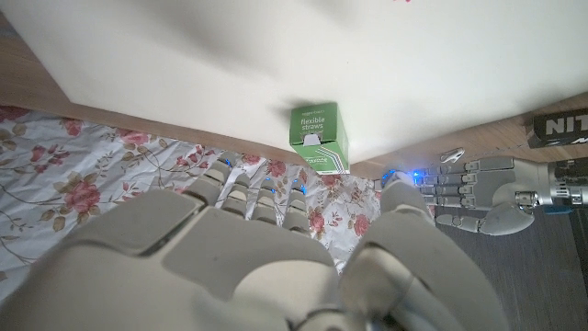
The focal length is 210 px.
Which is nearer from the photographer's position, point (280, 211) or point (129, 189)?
point (129, 189)

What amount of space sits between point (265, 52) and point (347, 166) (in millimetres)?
260

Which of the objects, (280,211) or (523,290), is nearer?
(280,211)

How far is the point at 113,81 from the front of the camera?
0.283 meters

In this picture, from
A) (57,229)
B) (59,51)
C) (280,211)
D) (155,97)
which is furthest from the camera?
(280,211)

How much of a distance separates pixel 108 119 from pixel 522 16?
651mm

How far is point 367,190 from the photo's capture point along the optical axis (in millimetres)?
854

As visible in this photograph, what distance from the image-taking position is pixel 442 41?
0.211 m

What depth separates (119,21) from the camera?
0.657 ft

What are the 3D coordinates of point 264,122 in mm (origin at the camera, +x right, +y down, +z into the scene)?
(-63, -88, 392)

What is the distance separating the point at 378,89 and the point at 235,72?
0.194m

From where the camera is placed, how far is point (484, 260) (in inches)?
61.75

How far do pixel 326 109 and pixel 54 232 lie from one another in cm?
55.7

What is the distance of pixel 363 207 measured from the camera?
813 millimetres

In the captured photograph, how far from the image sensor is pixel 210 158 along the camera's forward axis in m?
0.574

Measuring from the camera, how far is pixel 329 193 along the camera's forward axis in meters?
0.742

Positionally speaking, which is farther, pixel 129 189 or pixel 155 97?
pixel 129 189

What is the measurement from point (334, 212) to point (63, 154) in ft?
2.323

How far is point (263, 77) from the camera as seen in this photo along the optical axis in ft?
0.889

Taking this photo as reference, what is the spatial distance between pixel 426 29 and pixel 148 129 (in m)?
0.540

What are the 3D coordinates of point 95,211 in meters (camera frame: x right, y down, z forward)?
(-0.427, 0.074, 0.434)

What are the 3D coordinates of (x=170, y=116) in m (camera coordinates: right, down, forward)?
(-0.230, -0.095, 0.372)

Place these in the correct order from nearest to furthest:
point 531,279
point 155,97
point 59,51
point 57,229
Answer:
point 59,51 → point 155,97 → point 57,229 → point 531,279
